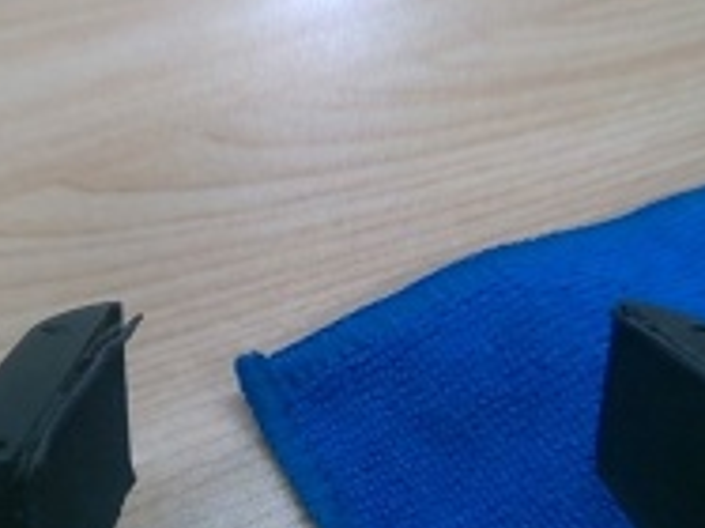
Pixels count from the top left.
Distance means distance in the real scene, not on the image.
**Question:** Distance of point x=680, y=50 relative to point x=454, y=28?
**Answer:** ~5.4 centimeters

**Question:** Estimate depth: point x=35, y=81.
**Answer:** About 16.7 centimeters.

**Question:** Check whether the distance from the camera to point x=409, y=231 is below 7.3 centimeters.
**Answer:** no

